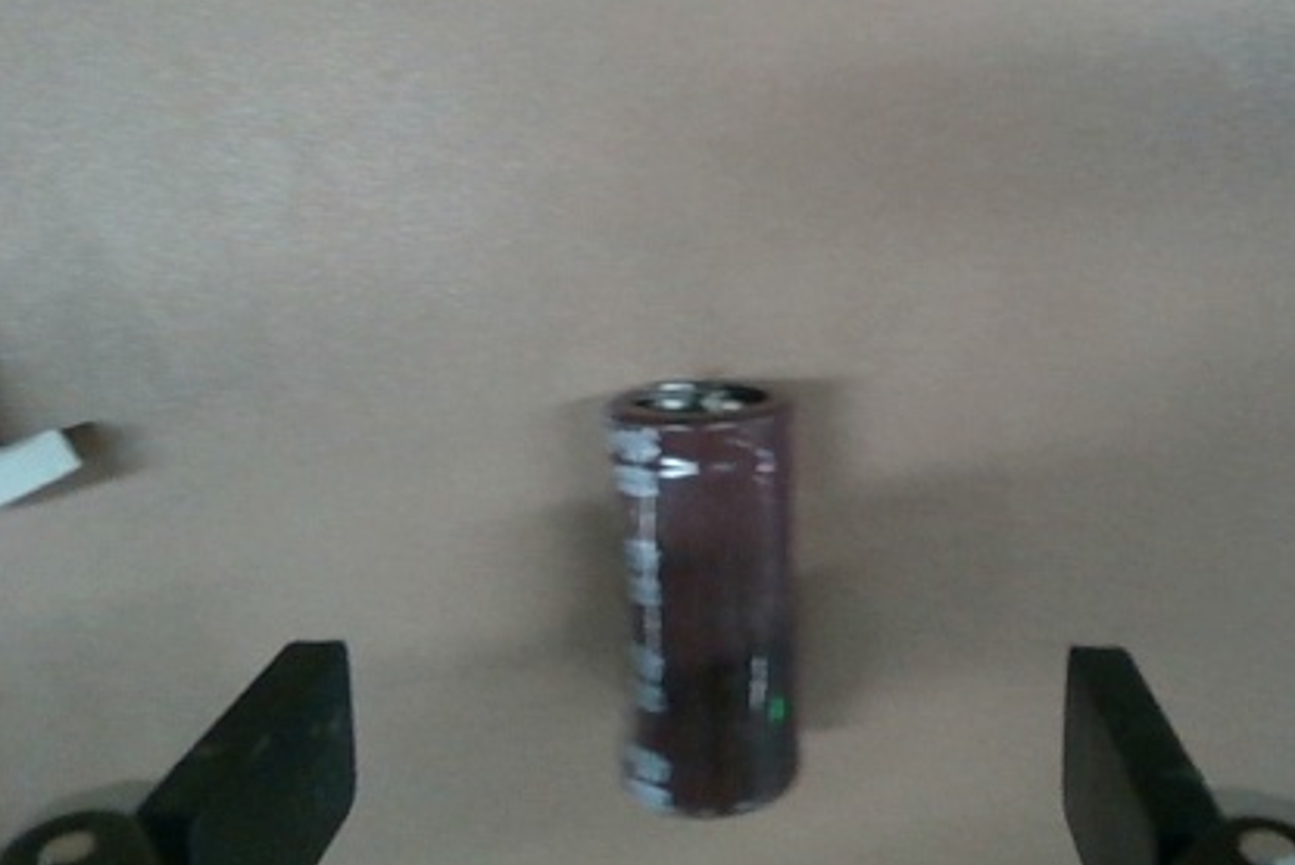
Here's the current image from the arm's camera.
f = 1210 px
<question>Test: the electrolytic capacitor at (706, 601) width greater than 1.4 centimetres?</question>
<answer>yes</answer>
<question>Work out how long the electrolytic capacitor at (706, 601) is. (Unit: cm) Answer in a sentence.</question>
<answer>I'd put the electrolytic capacitor at (706, 601) at 6.5 centimetres.</answer>
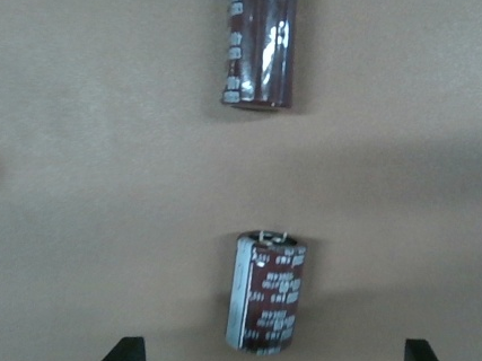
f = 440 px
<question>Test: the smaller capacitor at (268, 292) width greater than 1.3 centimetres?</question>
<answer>yes</answer>
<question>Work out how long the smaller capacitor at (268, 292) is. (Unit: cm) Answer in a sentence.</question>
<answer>I'd put the smaller capacitor at (268, 292) at 5.2 centimetres.</answer>
